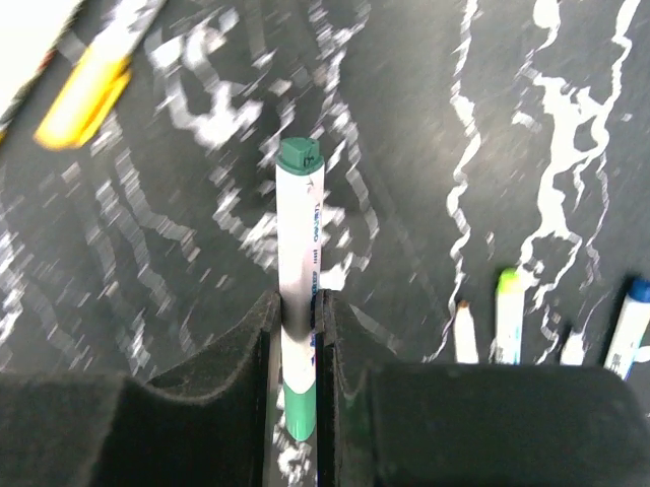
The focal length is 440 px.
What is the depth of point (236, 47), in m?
0.151
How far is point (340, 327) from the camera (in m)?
0.106
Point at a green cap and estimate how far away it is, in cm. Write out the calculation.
Pixel: (301, 161)
Opposite edges: (278, 156), (320, 156)
Size in the image = 320 - 278 = 42 px
Real size ≈ 1.1 cm
Depth = focal length × real size / size in the image = 440 × 1.1 / 42 = 11.5 cm
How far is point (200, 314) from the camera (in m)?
0.216
